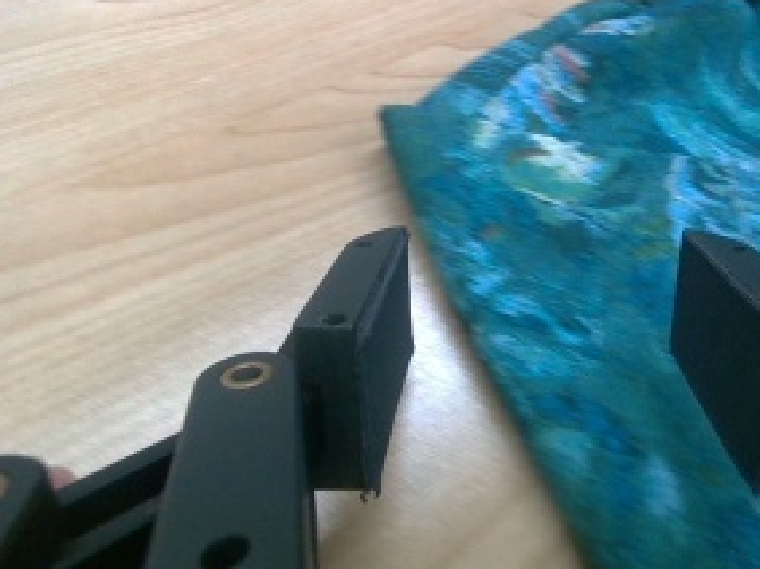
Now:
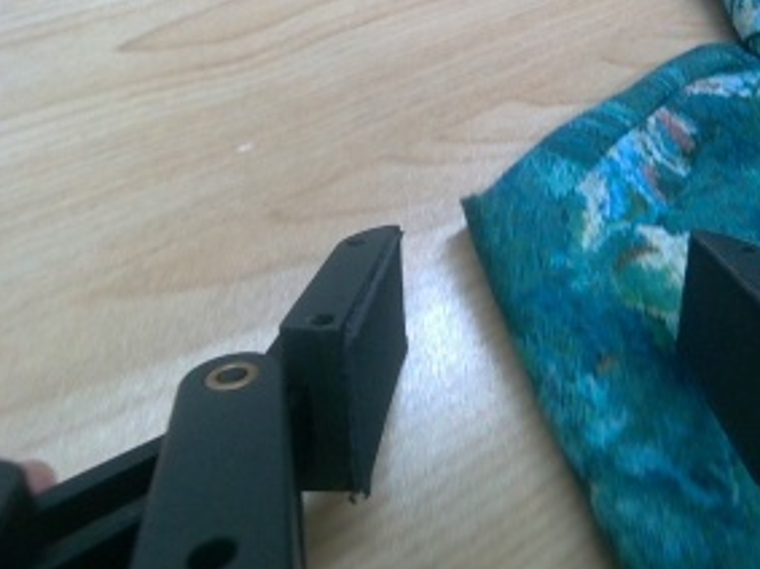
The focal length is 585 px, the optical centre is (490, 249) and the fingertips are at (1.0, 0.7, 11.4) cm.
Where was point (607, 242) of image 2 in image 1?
[501, 143]
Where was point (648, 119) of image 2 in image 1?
[545, 53]
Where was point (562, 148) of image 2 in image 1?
[471, 79]
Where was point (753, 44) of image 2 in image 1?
out of view
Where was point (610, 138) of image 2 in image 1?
[512, 69]
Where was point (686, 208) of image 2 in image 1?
[580, 128]
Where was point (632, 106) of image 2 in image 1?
[532, 43]
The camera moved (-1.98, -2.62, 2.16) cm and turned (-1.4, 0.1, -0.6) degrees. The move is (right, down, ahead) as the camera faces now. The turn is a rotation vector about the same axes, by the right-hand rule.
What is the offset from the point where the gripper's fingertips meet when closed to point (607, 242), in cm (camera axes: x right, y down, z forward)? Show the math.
Same point in image 1: (501, 143)
Lens distortion: small
Without the rotation = (501, 143) rotated by (1.4, -0.1, 0.6) degrees = (501, 128)
Shift in y = 128 - 242 = -114 px
Pixels from centre = 128 - 249 = -121 px
Depth = (focal length * move down - pixels from centre * move ahead) / shift = (585 * (-2.62) - (-121) * 2.16) / (-114) = (-1532.7 - (-261.36)) / (-114) = -1271.34 / (-114) = 11.2 cm
Right of the camera = (x - centre x) * depth / focal length = (607 - 490) * 11.2 / 585 = 2.2 cm
Down from the camera = (y - centre y) * depth / focal length = (242 - 249) * 11.2 / 585 = -0.1 cm
Offset = (right, down, depth) - fingertips = (2.2, -0.1, 11.2) - (1.0, 0.7, 11.4) = (1.2, -0.8, -0.2) cm
Between the fingers? yes
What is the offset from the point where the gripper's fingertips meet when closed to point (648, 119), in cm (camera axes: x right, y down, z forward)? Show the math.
Same point in image 1: (545, 53)
Lens distortion: small
Without the rotation = (545, 53) rotated by (1.4, -0.1, 0.6) degrees = (547, 38)
Shift in x = 547 - 648 = -101 px
Pixels from centre = 547 - 490 = 57 px
Depth = (focal length * move right - pixels from centre * move ahead) / shift = (585 * (-1.98) - 57 * 2.16) / (-101) = (-1158.3 - 123.12) / (-101) = -1281.42 / (-101) = 12.7 cm
Right of the camera = (x - centre x) * depth / focal length = (648 - 490) * 12.7 / 585 = 3.4 cm
Down from the camera = (y - centre y) * depth / focal length = (119 - 249) * 12.7 / 585 = -2.8 cm
Offset = (right, down, depth) - fingertips = (3.4, -2.8, 12.7) - (1.0, 0.7, 11.4) = (2.4, -3.5, 1.3) cm
Between the fingers? no
